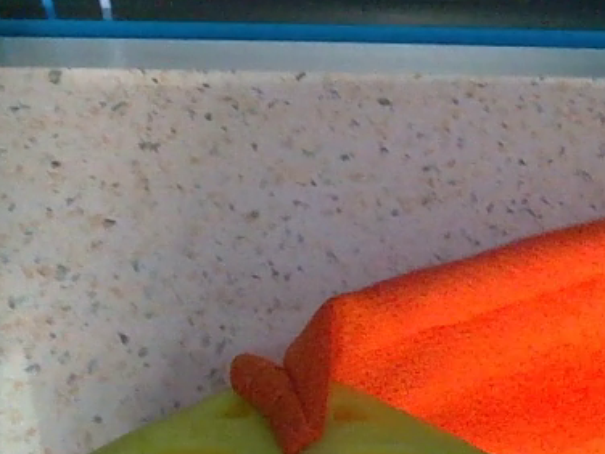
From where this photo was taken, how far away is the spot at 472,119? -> ~209 mm
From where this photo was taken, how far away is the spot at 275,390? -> ~87 mm
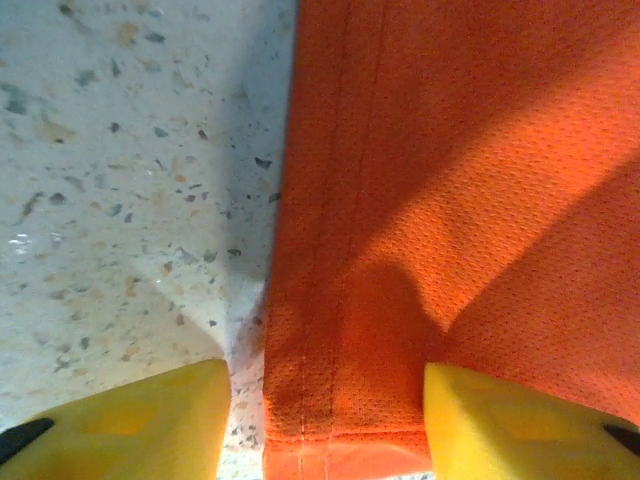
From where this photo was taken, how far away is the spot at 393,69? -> ~73 mm
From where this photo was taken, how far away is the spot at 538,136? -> ~80 mm
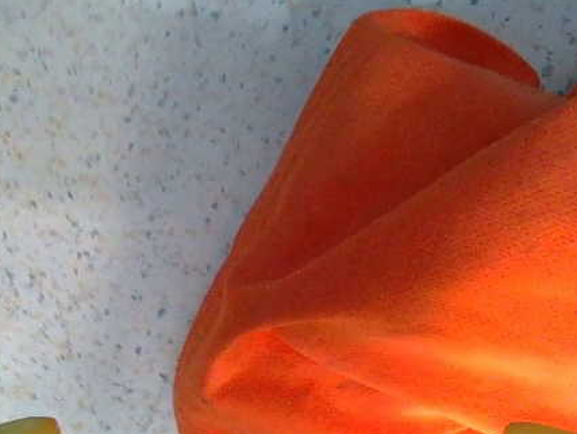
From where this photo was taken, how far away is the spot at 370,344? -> ~151 mm
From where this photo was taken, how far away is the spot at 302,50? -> ~217 mm
